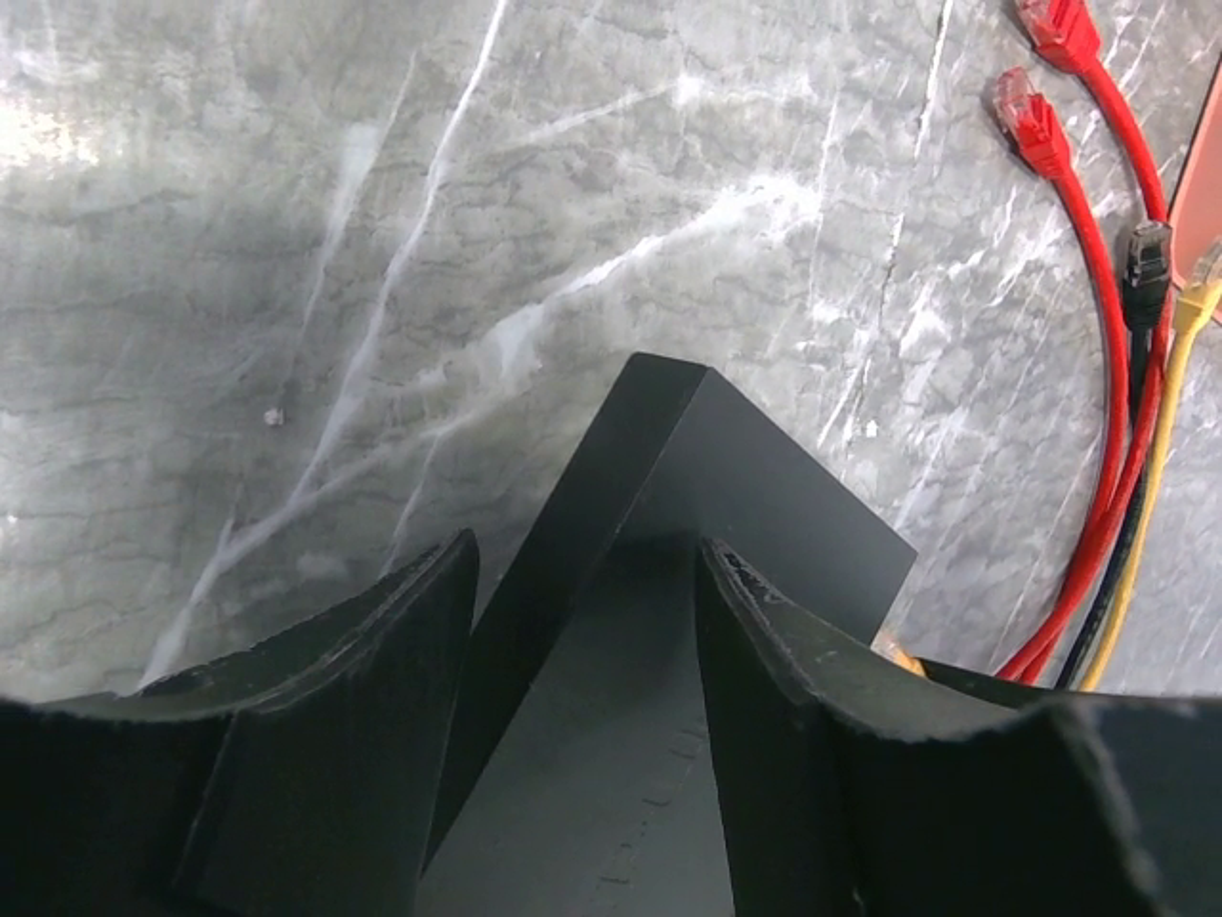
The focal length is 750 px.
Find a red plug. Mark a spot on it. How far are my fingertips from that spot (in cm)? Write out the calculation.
Where the fingertips would meet: at (578, 552), depth ≈ 14.9 cm
Red plug: at (1028, 119), depth ≈ 21.6 cm
Forward = object depth − fingertip depth = 21.6 − 14.9 = 6.7 cm
Right of the fingertips ≈ 12.9 cm
Down from the fingertips ≈ -11.8 cm
Straight-line distance = √(forward² + right² + down²) = √(6.7² + 12.9² + (-11.8)²) = 18.7 cm
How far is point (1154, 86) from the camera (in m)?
0.27
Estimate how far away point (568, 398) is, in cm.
15.9
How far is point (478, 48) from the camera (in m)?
0.13
